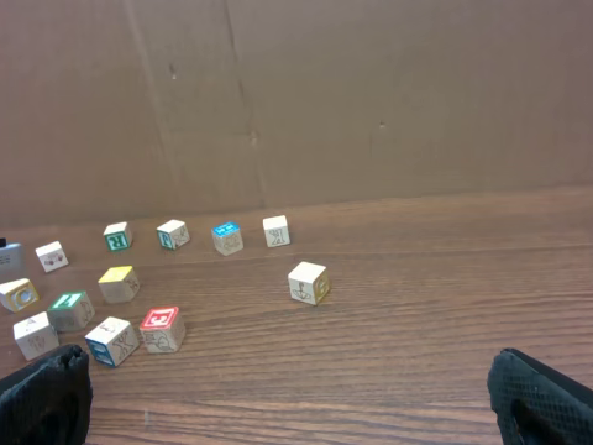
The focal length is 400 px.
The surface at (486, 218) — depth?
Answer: 20.4 in.
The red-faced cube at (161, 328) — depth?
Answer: 14.4 in.
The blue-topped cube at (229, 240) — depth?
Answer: 20.7 in.
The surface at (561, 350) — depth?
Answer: 12.2 in.
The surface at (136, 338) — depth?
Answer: 15.2 in.
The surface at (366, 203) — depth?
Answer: 24.3 in.
